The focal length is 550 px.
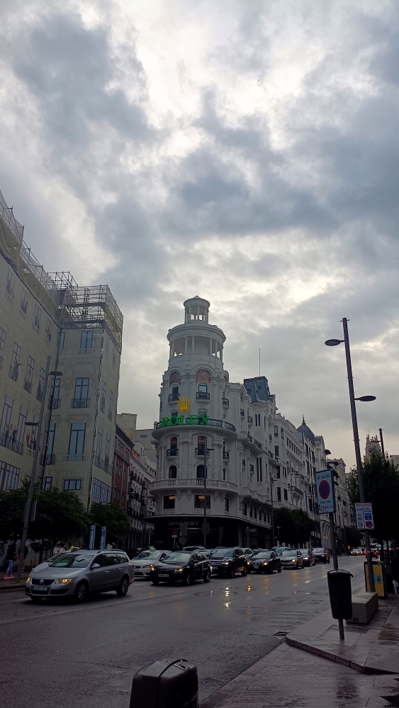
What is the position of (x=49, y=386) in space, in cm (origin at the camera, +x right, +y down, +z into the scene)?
(-1241, 266, 4538)

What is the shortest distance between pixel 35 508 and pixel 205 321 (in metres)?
43.4

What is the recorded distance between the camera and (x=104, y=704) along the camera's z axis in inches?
234

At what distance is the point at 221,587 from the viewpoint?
23703mm

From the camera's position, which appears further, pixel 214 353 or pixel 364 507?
pixel 214 353

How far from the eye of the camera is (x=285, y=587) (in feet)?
79.8

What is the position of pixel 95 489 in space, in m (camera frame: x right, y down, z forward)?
(-8.50, 11.07, 44.78)

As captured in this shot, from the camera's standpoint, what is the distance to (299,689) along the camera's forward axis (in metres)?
6.67

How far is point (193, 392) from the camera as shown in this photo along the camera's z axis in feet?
210

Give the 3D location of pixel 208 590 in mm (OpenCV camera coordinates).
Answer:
(365, 9389, 21750)

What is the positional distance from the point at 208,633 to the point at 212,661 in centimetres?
283

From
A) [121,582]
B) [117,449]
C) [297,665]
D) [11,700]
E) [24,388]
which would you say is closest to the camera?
[11,700]

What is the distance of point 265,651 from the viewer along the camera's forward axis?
955 centimetres

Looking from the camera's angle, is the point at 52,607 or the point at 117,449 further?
the point at 117,449

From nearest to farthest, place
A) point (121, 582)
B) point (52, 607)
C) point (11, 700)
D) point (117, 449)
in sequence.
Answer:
point (11, 700) → point (52, 607) → point (121, 582) → point (117, 449)

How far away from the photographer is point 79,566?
16219mm

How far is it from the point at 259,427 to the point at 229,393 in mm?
10997

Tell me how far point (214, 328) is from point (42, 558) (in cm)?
3684

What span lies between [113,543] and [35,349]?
16560 millimetres

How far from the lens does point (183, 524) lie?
52.2 m

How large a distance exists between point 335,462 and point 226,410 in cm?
1593

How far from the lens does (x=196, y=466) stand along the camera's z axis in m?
60.5

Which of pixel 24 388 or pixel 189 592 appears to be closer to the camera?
pixel 189 592
